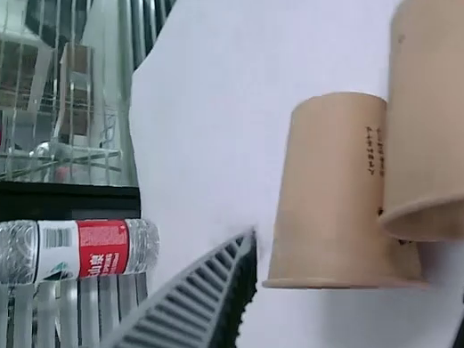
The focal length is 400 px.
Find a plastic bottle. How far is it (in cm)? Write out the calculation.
Location: (34, 251)
Endpoints: (76, 221), (76, 277)
Size in pixels = 277 - 221 = 56 px
Real size ≈ 5.8 cm
Distance from the camera = focal length * real size / size in pixels = 400 * 5.8 / 56 = 41.4 cm
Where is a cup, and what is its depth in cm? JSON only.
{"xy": [330, 243], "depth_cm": 15.6}
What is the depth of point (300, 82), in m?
0.286
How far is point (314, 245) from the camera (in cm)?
15.9
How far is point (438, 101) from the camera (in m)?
0.126
